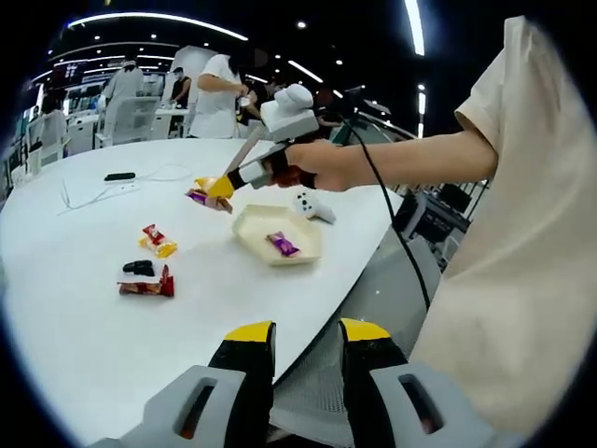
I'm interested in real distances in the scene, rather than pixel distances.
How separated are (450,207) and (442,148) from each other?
11.894ft

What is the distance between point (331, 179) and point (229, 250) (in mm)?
241

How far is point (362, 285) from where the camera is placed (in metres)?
0.455

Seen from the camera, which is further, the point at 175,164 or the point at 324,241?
the point at 175,164

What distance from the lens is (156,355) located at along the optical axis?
0.158 meters

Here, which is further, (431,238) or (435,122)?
(435,122)

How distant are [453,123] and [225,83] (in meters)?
4.787

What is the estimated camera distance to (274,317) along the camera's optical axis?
0.940 feet

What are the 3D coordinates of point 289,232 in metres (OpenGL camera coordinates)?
(-0.034, -0.009, -0.487)

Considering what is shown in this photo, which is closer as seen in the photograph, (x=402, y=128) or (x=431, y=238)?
(x=431, y=238)

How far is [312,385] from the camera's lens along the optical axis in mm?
220

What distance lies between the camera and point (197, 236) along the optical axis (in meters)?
0.370

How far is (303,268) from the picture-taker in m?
0.410

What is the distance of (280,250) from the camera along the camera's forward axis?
1.372 feet

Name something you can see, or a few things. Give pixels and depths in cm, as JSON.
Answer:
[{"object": "purple candy", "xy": [283, 245], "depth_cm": 41.8}, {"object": "red packet", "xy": [145, 285], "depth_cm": 21.0}, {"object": "cream tray", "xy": [254, 225], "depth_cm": 46.3}, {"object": "white game controller", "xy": [312, 206], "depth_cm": 59.2}]

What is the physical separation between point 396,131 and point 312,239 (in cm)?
551.4

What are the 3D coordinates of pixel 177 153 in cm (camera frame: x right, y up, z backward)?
(-57.6, 34.6, -72.5)

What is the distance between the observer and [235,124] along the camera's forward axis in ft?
4.075
